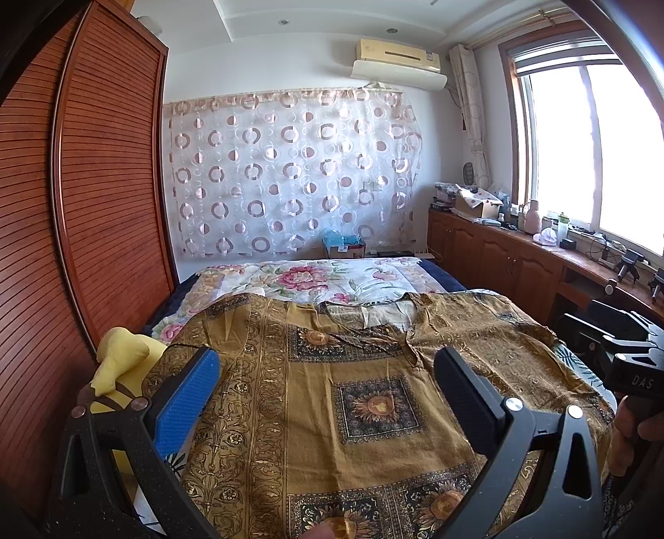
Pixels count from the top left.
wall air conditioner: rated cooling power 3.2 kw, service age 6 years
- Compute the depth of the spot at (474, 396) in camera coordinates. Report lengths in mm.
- Around 72 millimeters
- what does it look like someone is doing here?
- laying out or folding a garment
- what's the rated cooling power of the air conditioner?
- 3.2 kw
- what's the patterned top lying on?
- it's spread out on a bed in a bedroom.
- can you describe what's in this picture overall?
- a patterned garment is spread out in front of a gripper, with a floral cover behind it and a yellow plush at the left. there's a tall reddish-brown slatted wardrobe on the left, and a cluttered wooden cabinet under a bright window on the right. a sheer curtain with circles hangs on the back wall below an air conditioner.
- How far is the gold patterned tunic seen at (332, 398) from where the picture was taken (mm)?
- Around 282 millimeters
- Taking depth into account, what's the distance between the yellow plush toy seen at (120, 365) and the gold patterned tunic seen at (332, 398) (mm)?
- Around 434 millimeters
